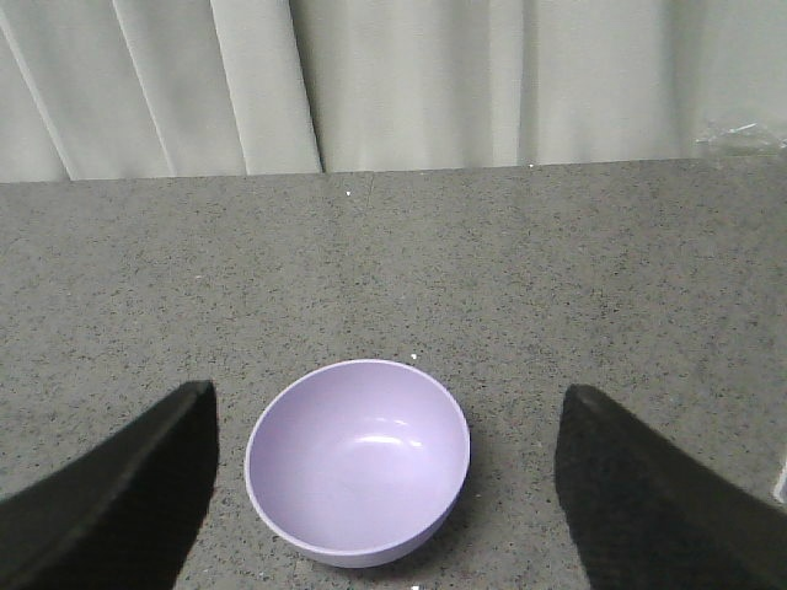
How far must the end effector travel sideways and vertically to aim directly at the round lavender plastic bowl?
1 inch left and 7 inches down to line up with the round lavender plastic bowl.
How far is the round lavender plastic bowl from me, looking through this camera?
I'd say 16 inches.
